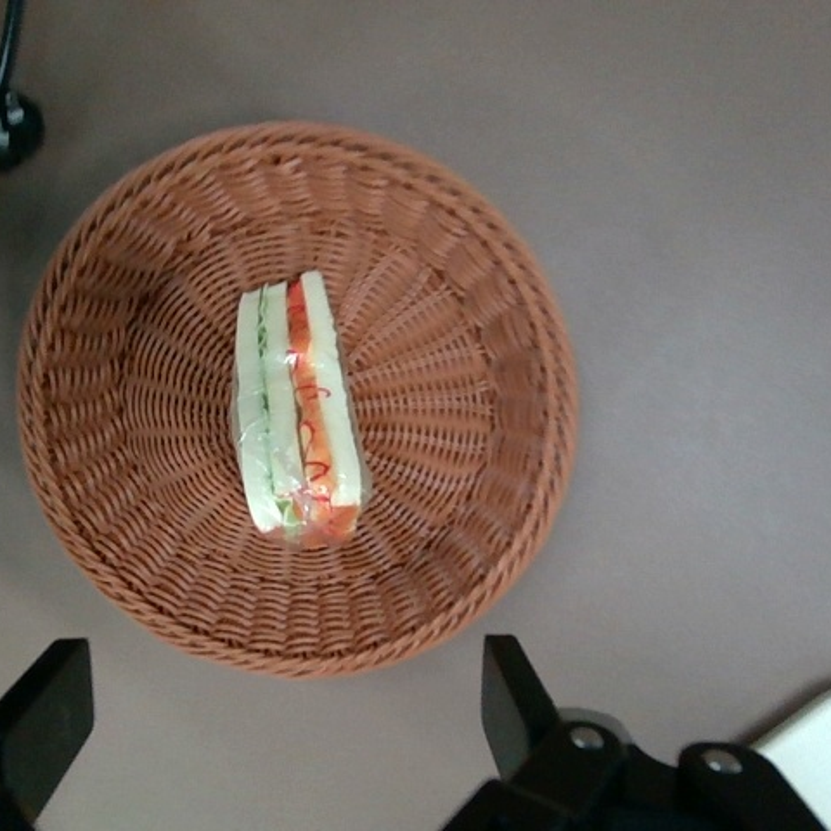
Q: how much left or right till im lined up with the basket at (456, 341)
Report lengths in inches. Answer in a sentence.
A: In the left-right direction, the basket at (456, 341) is displaced from the claw by 2.4 in right.
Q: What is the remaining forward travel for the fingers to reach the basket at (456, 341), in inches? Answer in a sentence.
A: Depth-wise, along the approach, the basket at (456, 341) lies in front of the fingers by 8.9 in.
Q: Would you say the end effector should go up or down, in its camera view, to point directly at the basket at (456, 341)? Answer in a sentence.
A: Going by the hand-eye camera, the hand must shift toward the basket at (456, 341) up.
